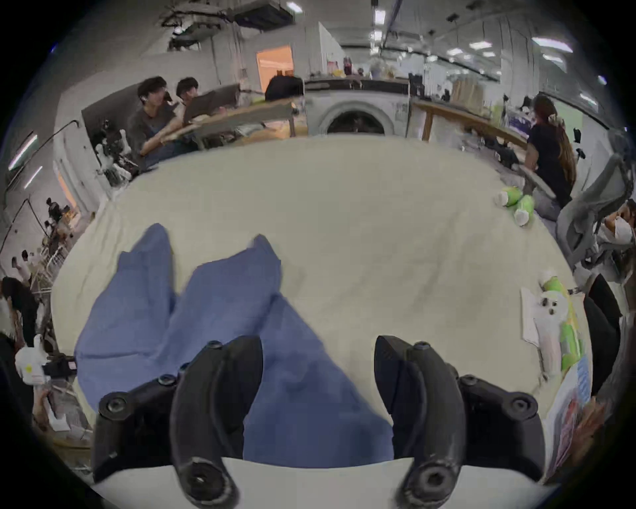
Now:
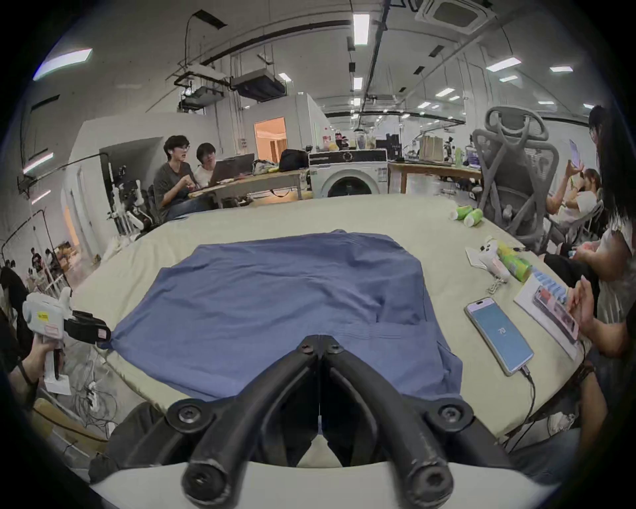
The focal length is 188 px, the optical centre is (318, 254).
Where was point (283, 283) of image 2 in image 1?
[180, 338]
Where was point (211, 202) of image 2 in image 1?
[191, 143]
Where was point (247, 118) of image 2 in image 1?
[249, 48]
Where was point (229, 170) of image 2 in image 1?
[206, 105]
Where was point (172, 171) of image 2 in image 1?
[147, 117]
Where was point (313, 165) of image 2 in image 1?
[309, 93]
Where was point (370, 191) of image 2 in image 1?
[383, 131]
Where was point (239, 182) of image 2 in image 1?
[216, 118]
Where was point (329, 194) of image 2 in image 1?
[329, 130]
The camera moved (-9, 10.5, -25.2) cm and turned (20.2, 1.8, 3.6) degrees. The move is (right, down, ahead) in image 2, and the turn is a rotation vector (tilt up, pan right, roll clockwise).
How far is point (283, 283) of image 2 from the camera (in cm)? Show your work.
In image 1: (180, 338)
Lens distortion: too large to triangulate
Depth by eye ≈ 37.1 cm
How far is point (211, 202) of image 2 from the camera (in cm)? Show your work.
In image 1: (191, 143)
Lens distortion: too large to triangulate
Depth by eye ≈ 149.8 cm
